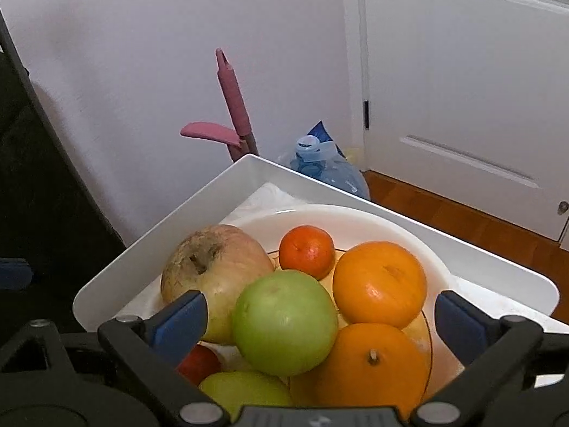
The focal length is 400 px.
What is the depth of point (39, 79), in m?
0.53
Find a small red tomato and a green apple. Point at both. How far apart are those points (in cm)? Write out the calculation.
Small red tomato: pixel (199, 362), depth ≈ 21.1 cm
Green apple: pixel (284, 318), depth ≈ 17.6 cm
Difference in the image plane ≈ 6.6 cm
Depth difference = 21.1 − 17.6 = 3.5 cm
Distance = √(difference in the image plane² + depth difference²) = √(6.6² + 3.5²) = 7.5 cm
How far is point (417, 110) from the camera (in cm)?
124.4
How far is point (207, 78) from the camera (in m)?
0.84
